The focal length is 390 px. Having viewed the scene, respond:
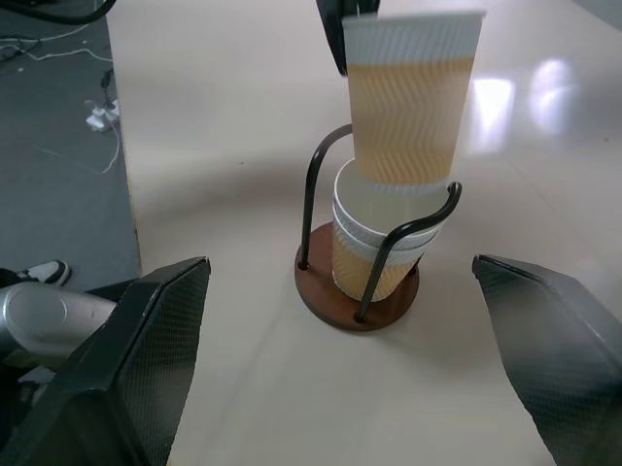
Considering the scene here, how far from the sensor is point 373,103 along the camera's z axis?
6.92 inches

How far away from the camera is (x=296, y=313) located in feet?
0.974

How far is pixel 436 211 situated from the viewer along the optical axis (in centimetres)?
21.5

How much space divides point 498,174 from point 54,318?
485 millimetres

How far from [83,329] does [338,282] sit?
296 mm

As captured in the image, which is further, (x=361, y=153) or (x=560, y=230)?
(x=560, y=230)

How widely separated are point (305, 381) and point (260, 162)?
0.222 meters

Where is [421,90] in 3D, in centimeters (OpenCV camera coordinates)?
(4.8, -6.2, 16.3)

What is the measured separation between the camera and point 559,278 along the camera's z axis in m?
0.077

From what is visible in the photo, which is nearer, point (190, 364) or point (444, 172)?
point (190, 364)

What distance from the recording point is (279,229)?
1.125ft

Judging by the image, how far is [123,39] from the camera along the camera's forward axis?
51.7 centimetres

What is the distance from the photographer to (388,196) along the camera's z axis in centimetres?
21.3

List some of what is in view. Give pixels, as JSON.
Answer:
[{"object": "white plug adapter", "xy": [100, 117]}]

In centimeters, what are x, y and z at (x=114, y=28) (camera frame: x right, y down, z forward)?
(-27.5, -29.2, 53.2)

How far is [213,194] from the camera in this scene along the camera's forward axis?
0.364m

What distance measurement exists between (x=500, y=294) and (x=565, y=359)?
0.077 ft
